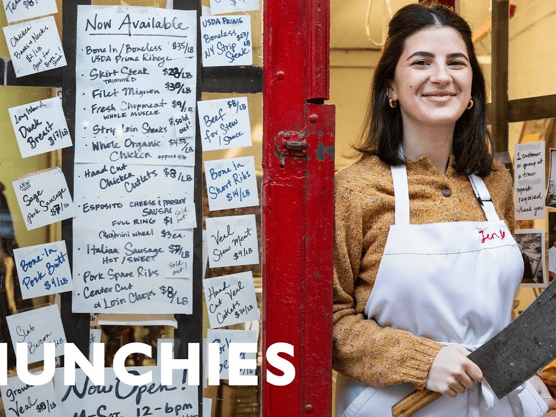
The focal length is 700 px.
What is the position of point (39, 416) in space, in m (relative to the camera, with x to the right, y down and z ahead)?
(-0.62, 0.54, 1.84)

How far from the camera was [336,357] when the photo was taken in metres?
1.97

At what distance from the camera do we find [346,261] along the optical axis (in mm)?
1938

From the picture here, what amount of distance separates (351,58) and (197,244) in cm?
263

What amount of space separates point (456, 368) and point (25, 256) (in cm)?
114

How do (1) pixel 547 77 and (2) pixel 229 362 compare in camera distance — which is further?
(1) pixel 547 77

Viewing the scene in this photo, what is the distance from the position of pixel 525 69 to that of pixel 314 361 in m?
1.74

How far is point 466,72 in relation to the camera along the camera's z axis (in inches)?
81.3

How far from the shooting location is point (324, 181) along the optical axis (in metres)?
1.86

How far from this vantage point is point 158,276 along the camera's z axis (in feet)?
6.11

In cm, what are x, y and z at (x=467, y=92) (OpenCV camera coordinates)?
(56, -34, 206)

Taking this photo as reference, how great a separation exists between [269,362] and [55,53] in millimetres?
982

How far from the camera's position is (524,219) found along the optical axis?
9.48 ft

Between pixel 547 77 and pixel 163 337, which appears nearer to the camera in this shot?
pixel 163 337

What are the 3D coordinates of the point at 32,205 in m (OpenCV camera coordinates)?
(-0.63, -0.01, 1.83)

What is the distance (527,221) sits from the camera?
2879 millimetres

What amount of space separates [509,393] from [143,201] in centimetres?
112

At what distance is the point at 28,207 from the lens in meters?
1.82

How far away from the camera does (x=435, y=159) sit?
6.94 ft

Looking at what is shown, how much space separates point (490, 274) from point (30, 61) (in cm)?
136

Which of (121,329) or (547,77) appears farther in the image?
(547,77)
